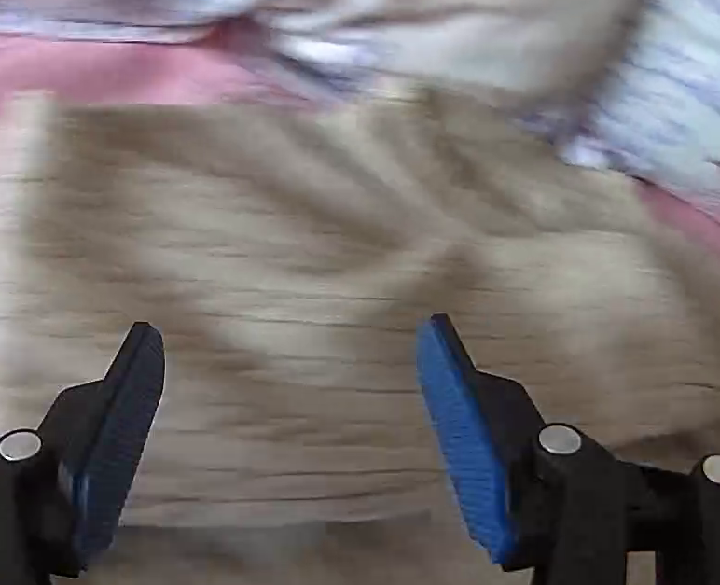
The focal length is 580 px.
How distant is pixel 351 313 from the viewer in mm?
214

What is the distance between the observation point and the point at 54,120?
173mm

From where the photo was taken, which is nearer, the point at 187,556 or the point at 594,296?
the point at 187,556

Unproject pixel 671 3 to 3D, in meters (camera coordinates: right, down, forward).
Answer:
(0.206, -0.171, 0.295)

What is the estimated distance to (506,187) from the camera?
30.5cm

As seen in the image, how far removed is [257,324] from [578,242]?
0.162 meters

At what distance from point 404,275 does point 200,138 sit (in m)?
0.099

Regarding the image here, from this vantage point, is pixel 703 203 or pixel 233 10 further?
pixel 703 203

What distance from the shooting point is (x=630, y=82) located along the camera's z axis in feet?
1.065

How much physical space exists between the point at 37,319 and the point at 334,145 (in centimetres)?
15.1

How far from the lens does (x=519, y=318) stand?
0.761ft

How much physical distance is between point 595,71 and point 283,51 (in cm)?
19.8

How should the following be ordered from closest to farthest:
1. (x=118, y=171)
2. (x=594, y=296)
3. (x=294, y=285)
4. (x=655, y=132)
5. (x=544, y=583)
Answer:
(x=544, y=583) → (x=118, y=171) → (x=294, y=285) → (x=594, y=296) → (x=655, y=132)

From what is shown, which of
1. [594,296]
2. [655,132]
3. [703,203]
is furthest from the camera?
[703,203]

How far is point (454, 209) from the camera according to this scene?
274mm

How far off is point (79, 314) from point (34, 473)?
0.100m

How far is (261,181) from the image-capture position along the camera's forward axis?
223mm

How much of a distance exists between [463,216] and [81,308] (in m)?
0.180

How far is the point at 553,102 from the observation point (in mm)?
295

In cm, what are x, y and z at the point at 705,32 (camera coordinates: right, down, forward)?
(23.6, -15.6, 30.2)

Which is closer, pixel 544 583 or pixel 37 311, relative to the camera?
pixel 544 583

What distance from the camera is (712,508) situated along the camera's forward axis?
0.218 ft

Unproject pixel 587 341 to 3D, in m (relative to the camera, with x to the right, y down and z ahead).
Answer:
(0.095, 0.023, 0.229)
